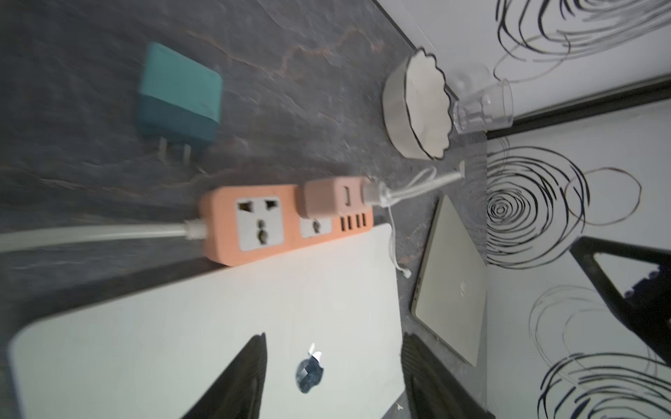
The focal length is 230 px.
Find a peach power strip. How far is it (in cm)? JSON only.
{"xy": [257, 227], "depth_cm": 16.5}
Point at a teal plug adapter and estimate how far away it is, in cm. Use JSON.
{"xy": [180, 86], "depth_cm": 14.0}
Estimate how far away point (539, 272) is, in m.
0.588
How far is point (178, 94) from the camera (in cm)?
13.9
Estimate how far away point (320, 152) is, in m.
0.245
